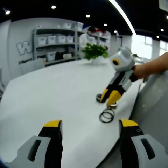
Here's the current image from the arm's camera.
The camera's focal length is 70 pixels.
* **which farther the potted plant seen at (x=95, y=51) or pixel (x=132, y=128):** the potted plant seen at (x=95, y=51)
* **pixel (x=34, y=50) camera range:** 155 cm
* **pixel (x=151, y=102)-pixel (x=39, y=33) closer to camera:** pixel (x=151, y=102)
